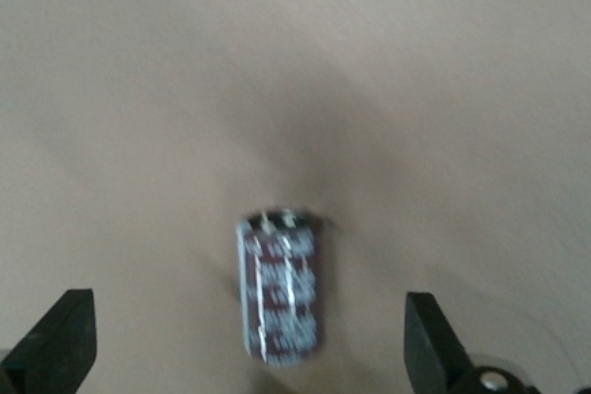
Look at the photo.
**width of the electrolytic capacitor at (276, 238), in centimeters? Leave out the unit.**
2.8

**Can u tell how long the electrolytic capacitor at (276, 238) is
In centimeters, please. Leave out the unit.**
5.3

**If I'm looking through this camera, how far away is the electrolytic capacitor at (276, 238), in centimeters? Leave out the unit.**
17.5

